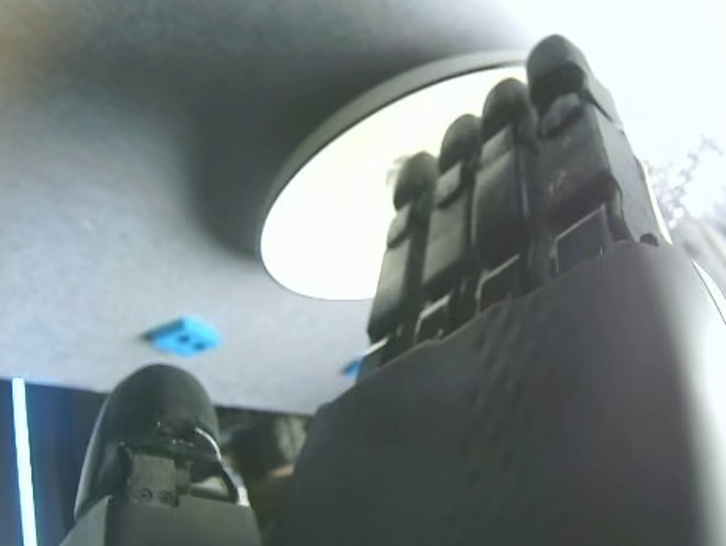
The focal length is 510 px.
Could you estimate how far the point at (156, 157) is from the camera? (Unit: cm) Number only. 21
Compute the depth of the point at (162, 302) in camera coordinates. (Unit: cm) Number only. 31
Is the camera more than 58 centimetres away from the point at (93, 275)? no
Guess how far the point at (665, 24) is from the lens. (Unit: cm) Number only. 23
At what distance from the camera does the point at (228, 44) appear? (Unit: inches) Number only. 7
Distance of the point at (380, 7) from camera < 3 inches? no
